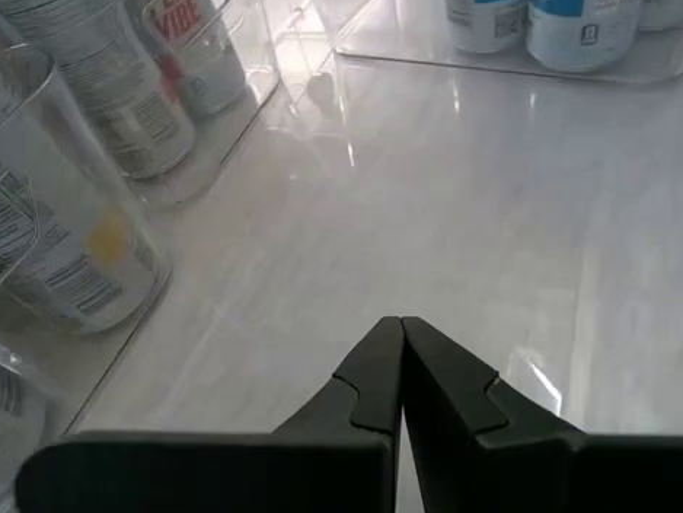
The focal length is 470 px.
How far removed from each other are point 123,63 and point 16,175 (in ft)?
0.368

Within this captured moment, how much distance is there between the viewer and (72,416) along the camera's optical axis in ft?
0.682

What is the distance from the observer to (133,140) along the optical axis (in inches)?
10.66

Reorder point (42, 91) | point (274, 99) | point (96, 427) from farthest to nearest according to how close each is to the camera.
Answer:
point (274, 99) → point (96, 427) → point (42, 91)

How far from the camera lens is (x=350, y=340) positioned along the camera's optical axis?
0.198 metres

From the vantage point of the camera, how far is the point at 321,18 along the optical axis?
15.17 inches

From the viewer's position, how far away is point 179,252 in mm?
255

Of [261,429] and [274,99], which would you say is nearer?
[261,429]

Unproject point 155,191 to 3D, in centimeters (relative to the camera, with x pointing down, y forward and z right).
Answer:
(-3.9, 28.8, -11.2)

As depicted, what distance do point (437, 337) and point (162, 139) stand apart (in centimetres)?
24.5

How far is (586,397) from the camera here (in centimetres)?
16.1

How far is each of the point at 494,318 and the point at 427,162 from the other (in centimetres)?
10.1

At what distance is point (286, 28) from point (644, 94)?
0.271 metres

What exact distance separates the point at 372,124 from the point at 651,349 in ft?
0.619

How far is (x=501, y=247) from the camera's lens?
208 mm

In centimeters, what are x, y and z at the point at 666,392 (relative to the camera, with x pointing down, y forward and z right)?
(4.7, 15.6, 11.2)

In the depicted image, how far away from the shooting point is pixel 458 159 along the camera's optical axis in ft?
0.814

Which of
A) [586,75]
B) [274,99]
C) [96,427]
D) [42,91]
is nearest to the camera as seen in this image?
[42,91]

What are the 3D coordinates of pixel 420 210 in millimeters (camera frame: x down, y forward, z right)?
(-23, 233, 39)

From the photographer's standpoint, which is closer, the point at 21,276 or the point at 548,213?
the point at 21,276

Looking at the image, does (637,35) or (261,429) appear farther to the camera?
(637,35)

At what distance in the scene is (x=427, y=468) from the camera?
81 mm

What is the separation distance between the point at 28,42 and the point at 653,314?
0.943 ft
